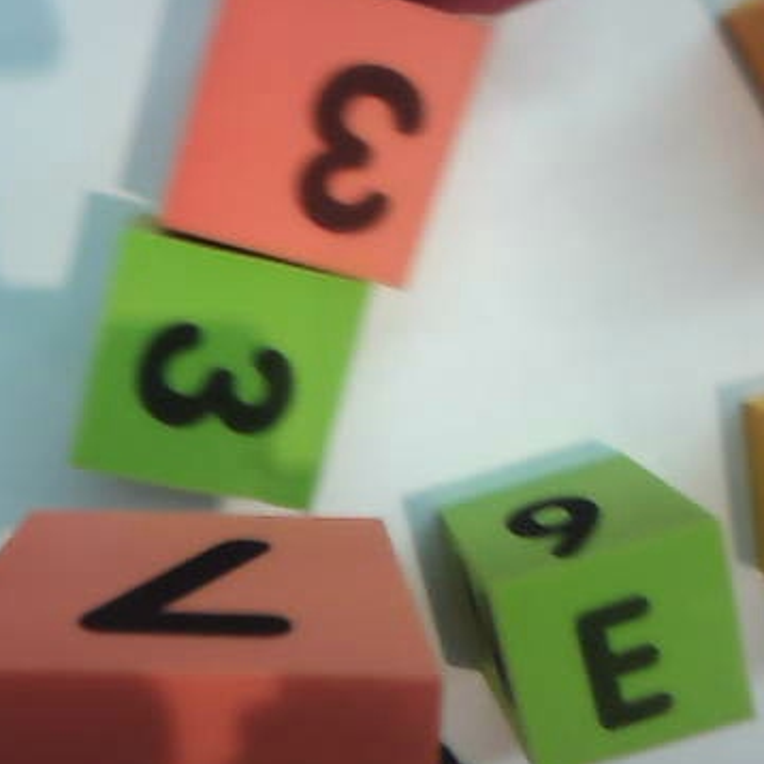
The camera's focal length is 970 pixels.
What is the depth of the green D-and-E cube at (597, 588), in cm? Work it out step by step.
True size ≈ 6.7 cm
Edges: (562, 469), (644, 748)
Size in pixels = sqrt((644 - 562)^2 + (748 - 469)^2) = 291 px
Distance from the camera = focal length * true size / size in pixels = 970 * 6.7 / 291 = 22.3 cm
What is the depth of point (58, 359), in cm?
23.7
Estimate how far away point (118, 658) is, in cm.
8.9
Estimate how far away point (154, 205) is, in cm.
23.1
